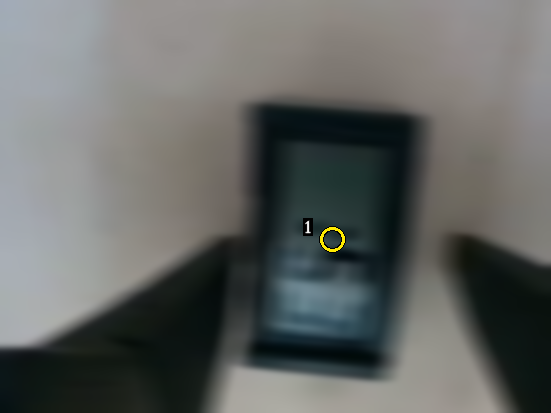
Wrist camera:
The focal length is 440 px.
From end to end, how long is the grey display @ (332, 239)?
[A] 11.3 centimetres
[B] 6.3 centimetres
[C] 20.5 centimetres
B
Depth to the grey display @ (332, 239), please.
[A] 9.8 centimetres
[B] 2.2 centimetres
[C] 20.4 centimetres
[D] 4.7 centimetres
A
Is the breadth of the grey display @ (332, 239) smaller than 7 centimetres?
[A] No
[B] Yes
B
